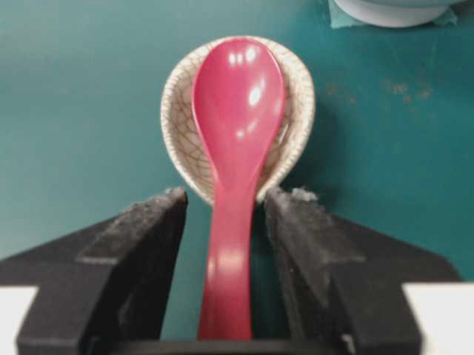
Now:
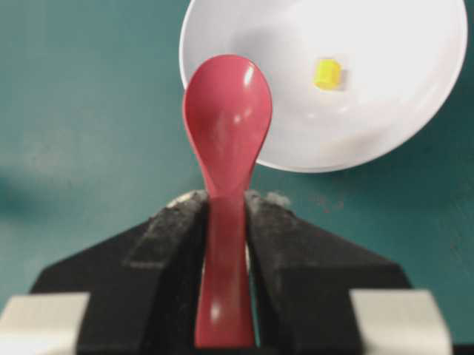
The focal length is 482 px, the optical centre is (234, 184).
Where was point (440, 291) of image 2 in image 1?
out of view
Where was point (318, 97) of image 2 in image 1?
out of view
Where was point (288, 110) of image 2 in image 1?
out of view
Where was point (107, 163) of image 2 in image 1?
[116, 41]
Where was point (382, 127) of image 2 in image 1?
out of view
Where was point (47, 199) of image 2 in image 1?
[23, 70]
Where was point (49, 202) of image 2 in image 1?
[25, 73]
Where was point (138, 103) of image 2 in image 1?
out of view
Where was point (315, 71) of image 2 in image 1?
out of view
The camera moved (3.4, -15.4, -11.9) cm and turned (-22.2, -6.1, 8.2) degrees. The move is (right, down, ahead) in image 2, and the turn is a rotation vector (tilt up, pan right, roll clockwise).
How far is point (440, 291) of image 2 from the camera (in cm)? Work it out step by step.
In image 1: out of view, so can't triangulate
Depth by eye ~ 27.8 cm
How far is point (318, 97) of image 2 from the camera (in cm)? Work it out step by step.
In image 1: out of view, so can't triangulate
Depth by eye ~ 30.7 cm
